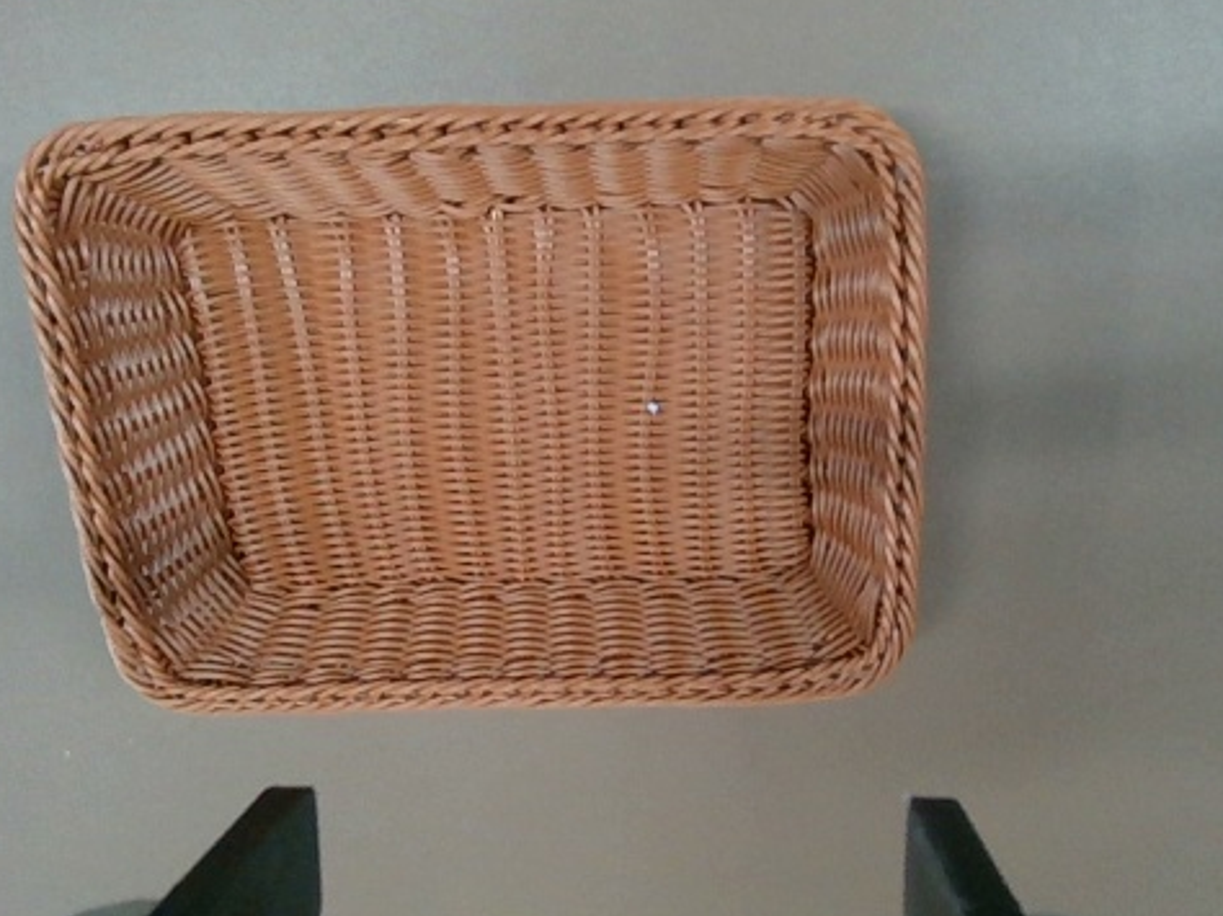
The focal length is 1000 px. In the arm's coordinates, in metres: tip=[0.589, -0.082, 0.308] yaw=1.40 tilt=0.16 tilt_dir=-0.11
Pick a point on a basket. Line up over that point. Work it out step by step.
Basket: pixel (470, 408)
Spot straight below the gripper: (647, 447)
Error right in the picture ≈ -0.080 m
Error up in the picture ≈ 0.020 m
Picture right, in the arm's axes = (cos(yaw), sin(yaw)) = (cos(1.40), sin(1.40)) = (0.170, 0.985)
Picture up, in the arm's axes = (-sin(yaw), cos(yaw)) = (-0.985, 0.170)
Move = error right × picture right + error up × picture up = -0.080 × (0.170, 0.985) + 0.020 × (-0.985, 0.170) = (-0.033, -0.075) m
Target = tip + move = (0.589, -0.082) + (-0.033, -0.075) = (0.556, -0.157) m
Length of the move = √((-0.033)² + (-0.075)²) = 0.082 m
Already lined up (within 0.02 m)? 0.082 ≥ 0.02, so no
